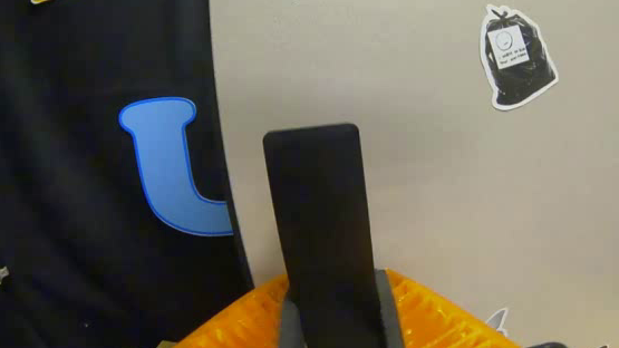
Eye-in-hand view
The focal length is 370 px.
Pick the farther one: point (164, 302) or point (138, 114).
=> Point (164, 302).
How far back from the lens is point (208, 213)?
=> Roughly 634 millimetres.
Judge whether point (170, 175) lies more than 1100 millimetres away from the camera.
=> No.
